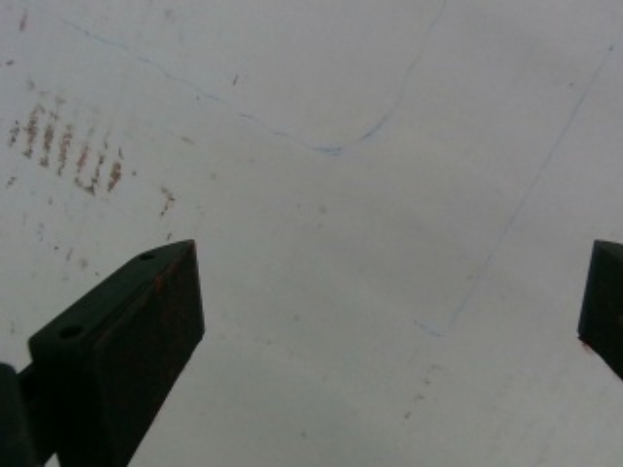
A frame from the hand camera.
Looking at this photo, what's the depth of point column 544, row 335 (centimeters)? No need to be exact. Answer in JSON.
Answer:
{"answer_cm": 19}
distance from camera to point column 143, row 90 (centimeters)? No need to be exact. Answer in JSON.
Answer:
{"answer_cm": 23}
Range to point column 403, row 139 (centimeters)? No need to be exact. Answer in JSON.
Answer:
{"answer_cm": 19}
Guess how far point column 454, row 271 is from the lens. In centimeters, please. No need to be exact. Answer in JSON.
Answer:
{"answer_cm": 19}
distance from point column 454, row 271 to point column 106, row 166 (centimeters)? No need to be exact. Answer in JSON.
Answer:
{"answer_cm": 19}
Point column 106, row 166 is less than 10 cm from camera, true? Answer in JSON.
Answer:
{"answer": false}
